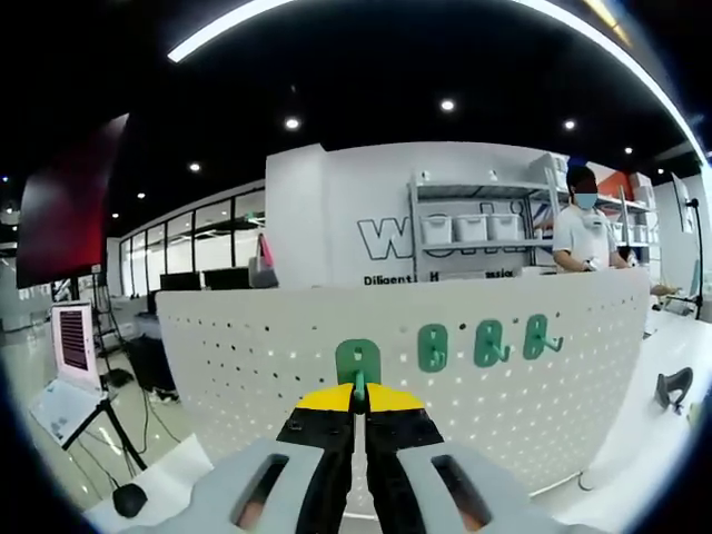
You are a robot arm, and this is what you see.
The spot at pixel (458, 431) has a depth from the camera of 0.187 m.
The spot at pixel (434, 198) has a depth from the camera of 2.328 m.
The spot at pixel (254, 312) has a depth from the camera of 0.215 m.
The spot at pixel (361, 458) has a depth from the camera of 0.209 m.
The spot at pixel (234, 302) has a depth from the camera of 0.219 m.
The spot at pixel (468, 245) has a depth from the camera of 1.911 m.
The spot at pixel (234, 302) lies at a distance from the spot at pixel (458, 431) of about 0.269 m.
